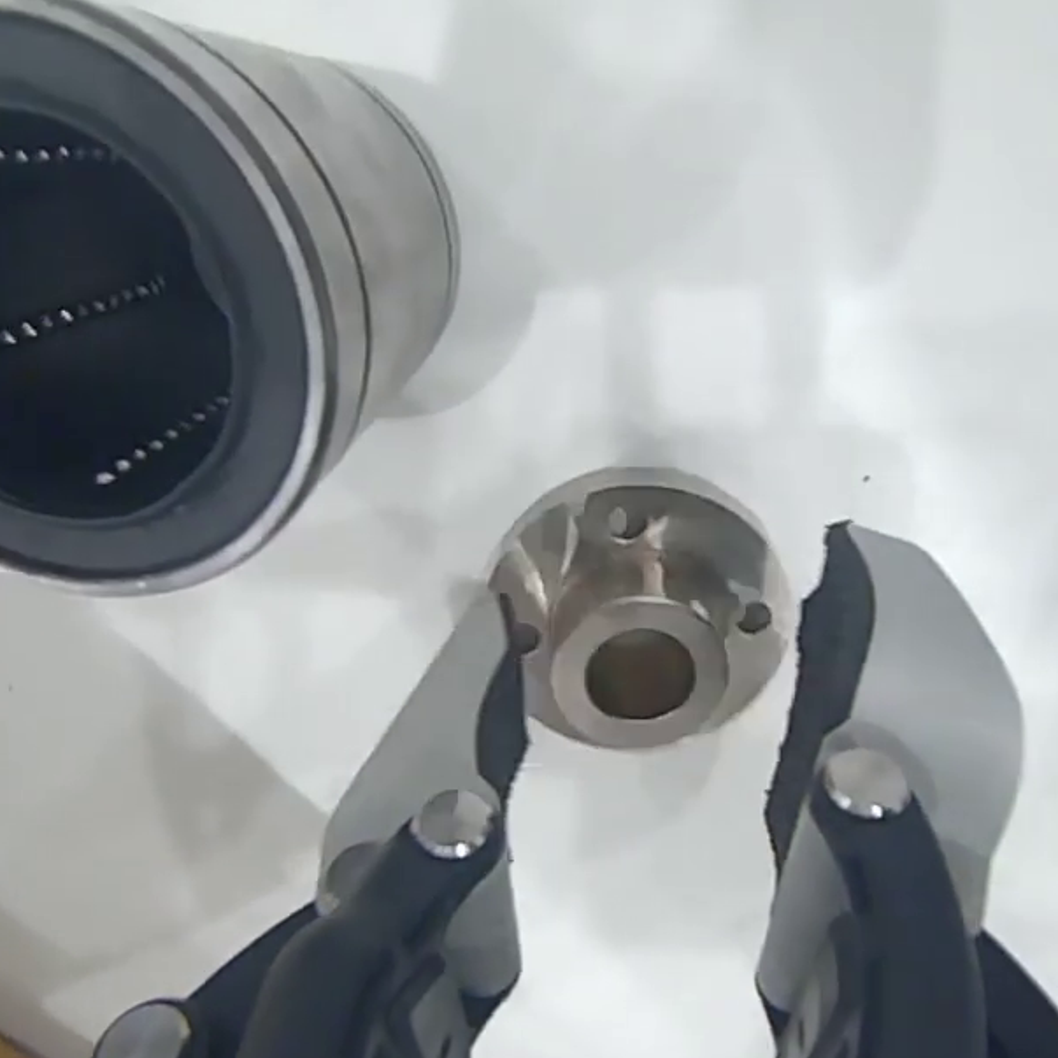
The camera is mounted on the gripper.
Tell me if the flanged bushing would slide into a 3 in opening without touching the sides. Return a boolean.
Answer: True
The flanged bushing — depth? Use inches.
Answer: The depth is 5 in.
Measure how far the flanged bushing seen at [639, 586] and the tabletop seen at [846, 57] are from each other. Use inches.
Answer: It's about 3 in.
